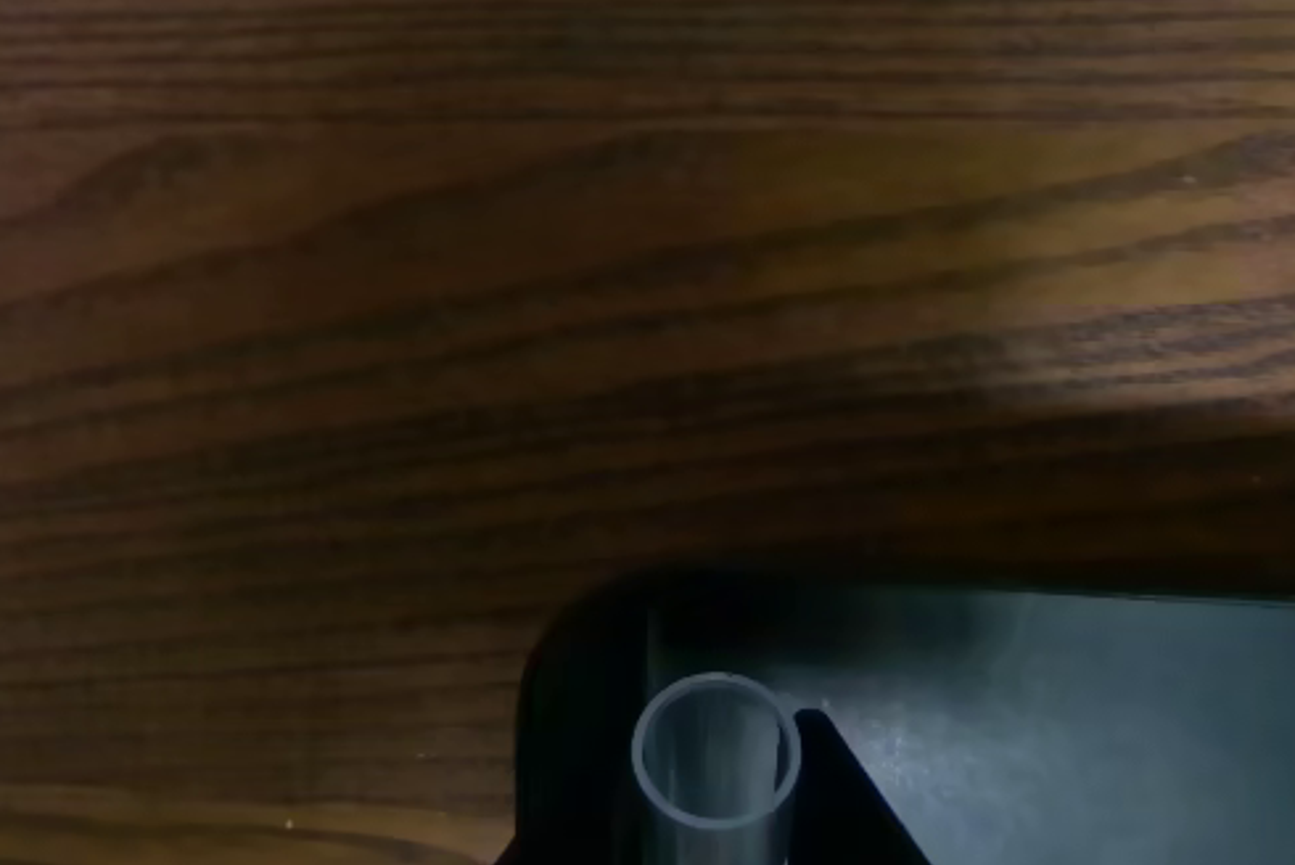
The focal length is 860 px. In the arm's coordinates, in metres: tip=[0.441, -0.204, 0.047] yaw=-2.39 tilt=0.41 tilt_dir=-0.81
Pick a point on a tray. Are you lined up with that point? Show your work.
Tray: at (1209, 734)
Spot straight below the gripper: (735, 634)
Gap right in the image ≈ 0.080 m
Gap up in the image ≈ -0.015 m
Image right, in the arm's axes = (cos(yaw), sin(yaw)) = (cos(-2.39), sin(-2.39)) = (-0.731, -0.683)
Image up, in the arm's axes = (-sin(yaw), cos(yaw)) = (0.683, -0.731)
Move = gap right × image right + gap up × image up = 0.080 × (-0.731, -0.683) + (-0.015) × (0.683, -0.731) = (-0.069, -0.044) m
Target = tip + move = (0.441, -0.204) + (-0.069, -0.044) = (0.372, -0.248) m
Length of the move = √((-0.069)² + (-0.044)²) = 0.082 m
Lined up (within 0.02 m)? 0.082 ≥ 0.02, so no
